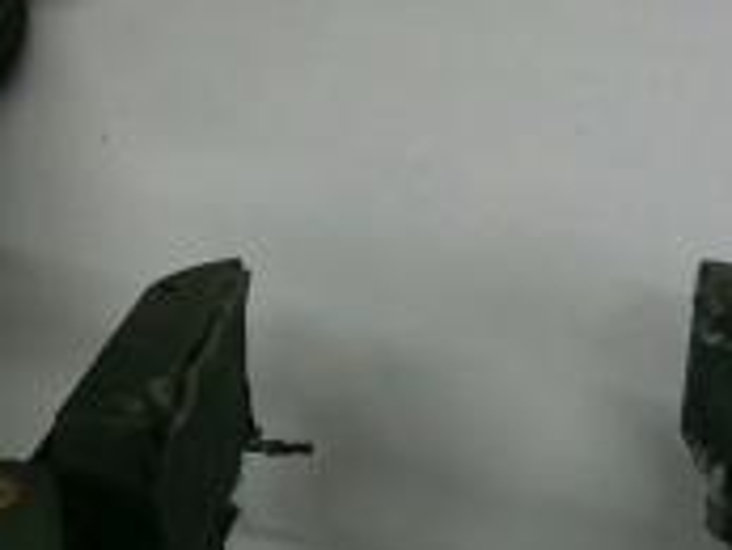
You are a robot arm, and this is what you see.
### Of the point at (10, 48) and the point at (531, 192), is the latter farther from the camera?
No.

